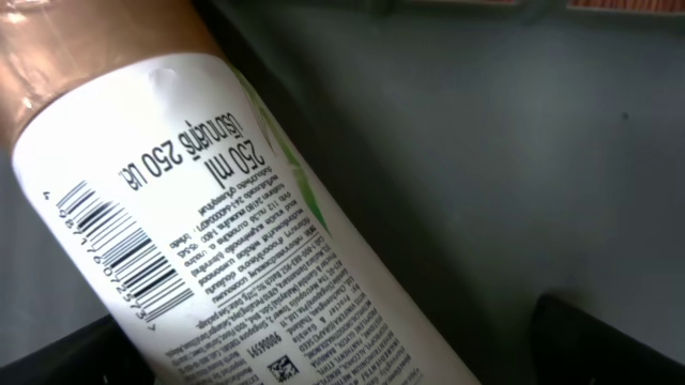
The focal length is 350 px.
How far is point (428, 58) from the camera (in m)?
0.098
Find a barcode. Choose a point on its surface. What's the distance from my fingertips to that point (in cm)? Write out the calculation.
Where the fingertips would meet: pixel (340, 316), depth ≈ 9.5 cm
Barcode: pixel (136, 262), depth ≈ 6.2 cm
Forward = object depth - fingertip depth = 6.2 - 9.5 = -3.3 cm
Right of the fingertips ≈ -3.6 cm
Down from the fingertips ≈ -2.1 cm
Total distance = √(forward² + right² + down²) = √((-3.3)² + (-3.6)² + (-2.1)²) = 5.3 cm
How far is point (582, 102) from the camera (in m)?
0.095
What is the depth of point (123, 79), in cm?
6.4
